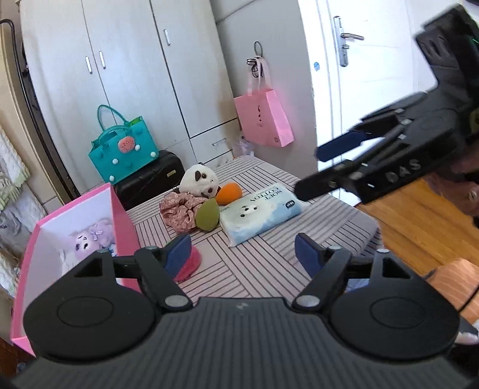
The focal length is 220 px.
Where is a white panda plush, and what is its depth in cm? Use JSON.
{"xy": [199, 181], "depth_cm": 42.5}
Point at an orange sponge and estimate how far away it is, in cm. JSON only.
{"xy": [229, 193], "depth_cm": 42.4}
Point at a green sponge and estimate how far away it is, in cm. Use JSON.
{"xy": [207, 215], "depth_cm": 37.5}
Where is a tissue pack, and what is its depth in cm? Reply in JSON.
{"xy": [260, 212], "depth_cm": 36.8}
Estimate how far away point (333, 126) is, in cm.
88.1
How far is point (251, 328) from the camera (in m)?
0.049
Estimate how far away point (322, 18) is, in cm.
63.4
